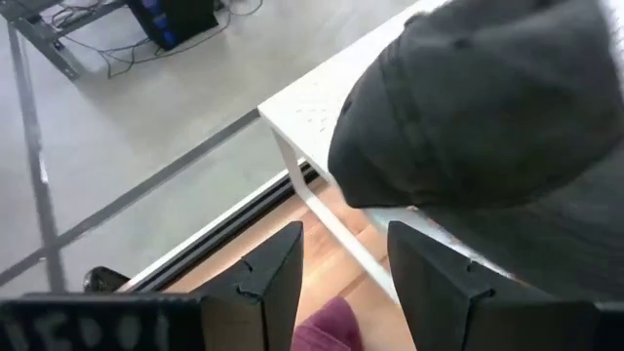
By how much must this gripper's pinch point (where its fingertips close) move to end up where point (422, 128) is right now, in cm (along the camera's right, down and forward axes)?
(4.4, -4.4, 4.8)

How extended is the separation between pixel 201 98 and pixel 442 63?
187.5cm

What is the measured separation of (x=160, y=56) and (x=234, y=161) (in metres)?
1.25

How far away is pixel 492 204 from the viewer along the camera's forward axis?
171 millimetres

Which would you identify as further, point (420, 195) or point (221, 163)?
point (221, 163)

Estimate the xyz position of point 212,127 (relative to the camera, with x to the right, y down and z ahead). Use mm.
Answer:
(-543, -271, 1668)

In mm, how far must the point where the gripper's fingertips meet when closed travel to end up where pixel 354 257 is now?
252

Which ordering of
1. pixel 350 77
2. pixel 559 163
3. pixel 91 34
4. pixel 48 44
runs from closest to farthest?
pixel 559 163 → pixel 350 77 → pixel 48 44 → pixel 91 34

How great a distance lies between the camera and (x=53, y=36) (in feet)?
6.95

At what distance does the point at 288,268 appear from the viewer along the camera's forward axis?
0.08 meters

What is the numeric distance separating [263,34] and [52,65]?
5.504ft

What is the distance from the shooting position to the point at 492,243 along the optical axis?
0.17 metres

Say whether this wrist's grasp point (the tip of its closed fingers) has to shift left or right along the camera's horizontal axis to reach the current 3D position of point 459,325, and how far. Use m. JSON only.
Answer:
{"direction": "right", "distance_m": 0.019}

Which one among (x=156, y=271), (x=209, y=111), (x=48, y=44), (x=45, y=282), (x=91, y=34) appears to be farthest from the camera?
(x=91, y=34)

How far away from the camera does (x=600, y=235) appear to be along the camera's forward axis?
14.7cm

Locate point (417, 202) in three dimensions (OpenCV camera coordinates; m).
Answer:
(0.061, 0.014, 0.188)

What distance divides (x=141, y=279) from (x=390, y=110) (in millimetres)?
353

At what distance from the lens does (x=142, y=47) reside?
2.30 m

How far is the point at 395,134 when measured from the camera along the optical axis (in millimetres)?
163

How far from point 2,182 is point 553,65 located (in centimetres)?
245.9

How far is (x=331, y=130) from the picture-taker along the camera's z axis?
24.9 cm

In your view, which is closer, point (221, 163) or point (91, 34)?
point (221, 163)

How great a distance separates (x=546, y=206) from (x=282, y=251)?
0.498ft

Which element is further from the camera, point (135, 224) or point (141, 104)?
point (141, 104)

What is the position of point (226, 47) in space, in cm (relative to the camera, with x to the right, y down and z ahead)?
(-59.1, -87.9, 210.7)

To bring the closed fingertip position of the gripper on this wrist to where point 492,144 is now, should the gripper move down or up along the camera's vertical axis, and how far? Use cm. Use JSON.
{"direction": "up", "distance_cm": 3.6}

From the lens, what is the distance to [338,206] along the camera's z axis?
39.0 cm
